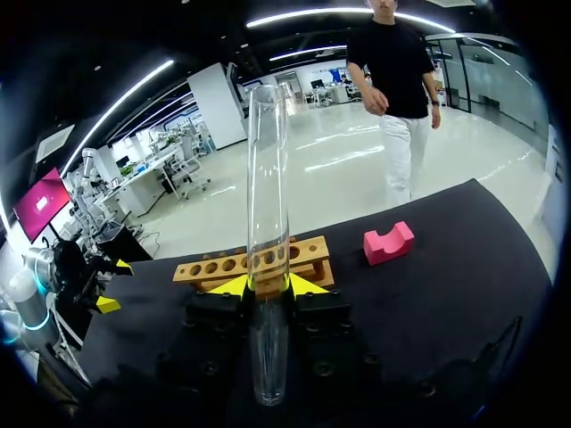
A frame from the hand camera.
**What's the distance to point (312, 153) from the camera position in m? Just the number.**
2.80

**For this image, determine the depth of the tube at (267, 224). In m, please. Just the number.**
0.09

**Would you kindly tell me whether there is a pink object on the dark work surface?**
Yes, there is a pink object on the dark work surface.

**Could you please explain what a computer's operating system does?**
An operating system manages the computer's hardware and lets other programs run on it.

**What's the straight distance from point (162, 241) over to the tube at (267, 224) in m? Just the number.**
2.47

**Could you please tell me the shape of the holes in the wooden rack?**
Round.

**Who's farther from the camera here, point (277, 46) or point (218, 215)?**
point (277, 46)

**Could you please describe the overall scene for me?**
A gripper with yellow fingertips holds a clear tube upright over a black work surface, with a wooden rack and a pink block nearby. A person in a dark top and white trousers stands beyond the surface. Behind them is a bright, open office with a glossy pale floor, white desks and long ceiling lights.

